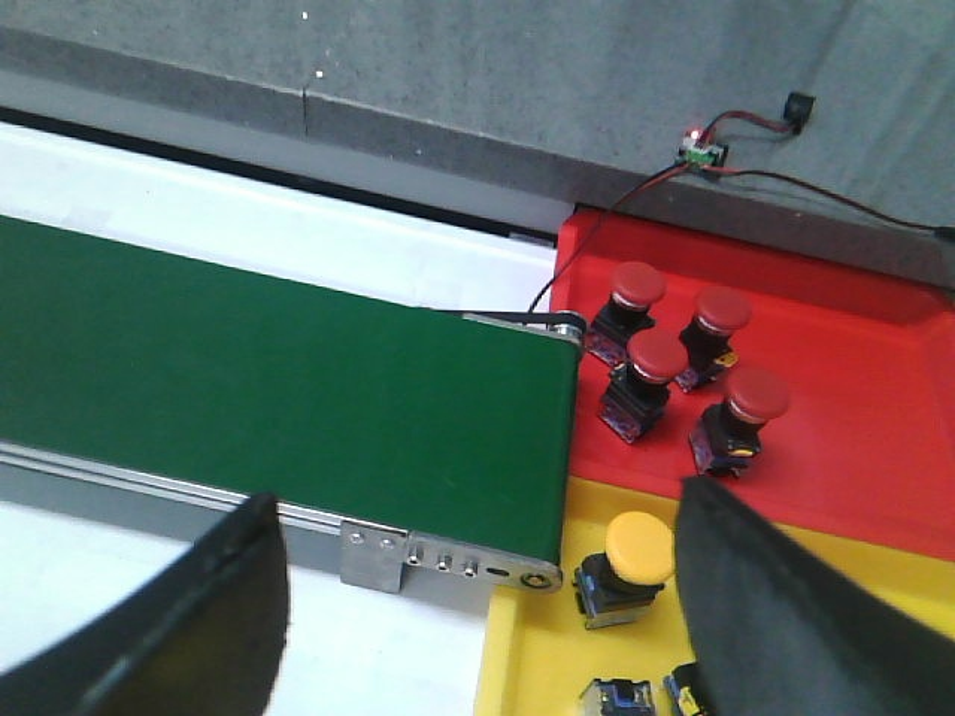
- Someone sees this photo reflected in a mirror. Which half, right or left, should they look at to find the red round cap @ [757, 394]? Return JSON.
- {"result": "left"}
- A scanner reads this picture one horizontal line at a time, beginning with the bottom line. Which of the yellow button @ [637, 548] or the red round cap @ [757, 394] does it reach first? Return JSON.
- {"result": "the yellow button"}
